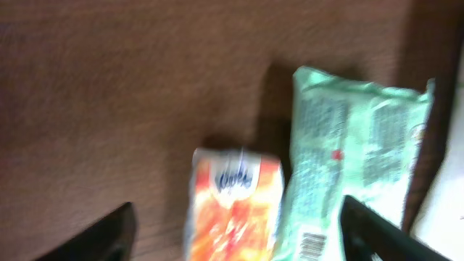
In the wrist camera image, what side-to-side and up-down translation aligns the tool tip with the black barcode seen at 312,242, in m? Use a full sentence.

The gripper is lined up with the black barcode seen at 312,242 once it moves 0.047 m right and 0.044 m down.

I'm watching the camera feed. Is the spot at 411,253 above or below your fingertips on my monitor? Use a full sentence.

The spot at 411,253 appears below the fingertips in the shot.

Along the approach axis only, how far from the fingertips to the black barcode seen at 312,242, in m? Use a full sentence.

In the pointing direction, the distance still to close between the jaws and the black barcode seen at 312,242 is 0.022 m.

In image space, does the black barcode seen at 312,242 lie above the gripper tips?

No.

